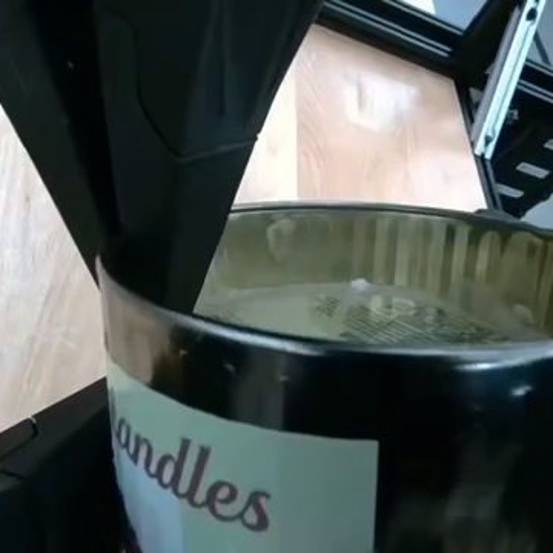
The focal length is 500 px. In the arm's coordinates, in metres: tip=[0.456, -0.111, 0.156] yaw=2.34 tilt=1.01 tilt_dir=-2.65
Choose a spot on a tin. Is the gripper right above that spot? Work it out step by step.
Tin: pixel (401, 309)
Spot straight below the gripper: (169, 499)
Error right in the picture ≈ 0.020 m
Error up in the picture ≈ 0.018 m
Picture right, in the arm's axes = (cos(yaw), sin(yaw)) = (cos(2.34), sin(2.34)) = (-0.696, 0.718)
Picture up, in the arm's axes = (-sin(yaw), cos(yaw)) = (-0.718, -0.696)
Move = error right · picture right + error up · picture up = 0.020 · (-0.696, 0.718) + 0.018 · (-0.718, -0.696) = (-0.027, 0.002) m
New position = tip + move = (0.456, -0.111) + (-0.027, 0.002) = (0.429, -0.109) m
Length of the move = √((-0.027)² + 0.002²) = 0.027 m
Lined up (within 0.02 m)? 0.027 ≥ 0.02, so no
